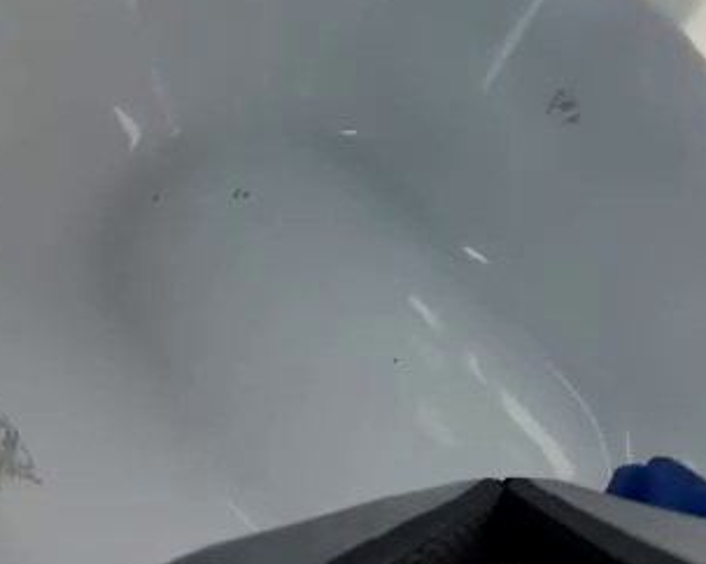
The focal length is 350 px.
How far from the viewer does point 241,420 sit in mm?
368

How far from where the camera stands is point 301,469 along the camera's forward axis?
0.339 m

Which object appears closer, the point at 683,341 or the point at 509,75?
the point at 683,341

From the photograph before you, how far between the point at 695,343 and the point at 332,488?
0.399 m

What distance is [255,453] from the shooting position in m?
0.350

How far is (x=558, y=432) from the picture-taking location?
31.9 centimetres

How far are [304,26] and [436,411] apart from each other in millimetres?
559

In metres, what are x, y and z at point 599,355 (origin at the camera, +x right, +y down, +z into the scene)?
(0.266, 0.081, 0.316)

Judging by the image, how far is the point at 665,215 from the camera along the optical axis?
24.5cm

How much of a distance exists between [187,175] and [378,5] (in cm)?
34.6

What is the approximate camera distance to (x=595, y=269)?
0.313m

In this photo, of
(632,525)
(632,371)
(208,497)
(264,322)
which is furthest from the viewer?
(264,322)

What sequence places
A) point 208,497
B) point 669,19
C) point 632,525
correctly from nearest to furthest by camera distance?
1. point 632,525
2. point 669,19
3. point 208,497

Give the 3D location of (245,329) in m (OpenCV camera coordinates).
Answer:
(-0.121, 0.052, 0.420)

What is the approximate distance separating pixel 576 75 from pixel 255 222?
420 mm

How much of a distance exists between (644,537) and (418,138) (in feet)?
1.593

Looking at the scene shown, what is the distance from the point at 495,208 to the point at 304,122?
12.91 inches

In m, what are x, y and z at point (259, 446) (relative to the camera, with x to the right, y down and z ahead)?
(-0.101, 0.160, 0.354)

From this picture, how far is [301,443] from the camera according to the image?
0.353 metres

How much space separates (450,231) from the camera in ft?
1.434

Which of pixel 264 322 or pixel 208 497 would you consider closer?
pixel 208 497

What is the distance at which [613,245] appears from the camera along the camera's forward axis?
11.56 inches

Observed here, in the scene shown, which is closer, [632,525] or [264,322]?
[632,525]
